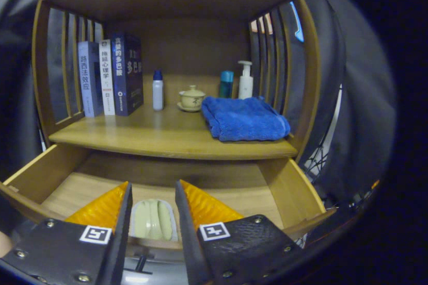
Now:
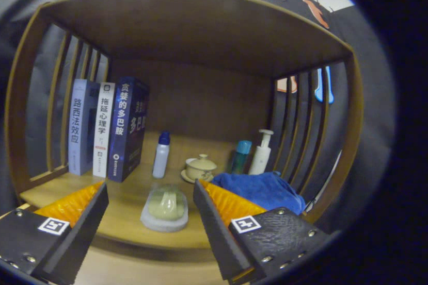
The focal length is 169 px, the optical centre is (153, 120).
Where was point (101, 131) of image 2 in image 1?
[106, 76]
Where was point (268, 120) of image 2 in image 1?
[248, 54]
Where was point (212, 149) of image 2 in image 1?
[202, 83]
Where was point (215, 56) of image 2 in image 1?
[187, 8]
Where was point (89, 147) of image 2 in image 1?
[98, 92]
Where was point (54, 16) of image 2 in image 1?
[52, 3]
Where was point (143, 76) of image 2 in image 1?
[133, 33]
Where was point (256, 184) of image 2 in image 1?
[239, 104]
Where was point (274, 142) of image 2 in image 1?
[255, 72]
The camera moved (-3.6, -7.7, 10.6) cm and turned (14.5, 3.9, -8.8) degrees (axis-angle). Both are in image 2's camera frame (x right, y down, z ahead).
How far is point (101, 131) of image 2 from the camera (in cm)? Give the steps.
Same point in image 1: (106, 76)
Lens distortion: too large to triangulate
Depth ≈ 37.1 cm
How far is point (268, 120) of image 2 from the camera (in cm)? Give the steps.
Same point in image 1: (248, 54)
Lens distortion: too large to triangulate
Depth ≈ 45.4 cm
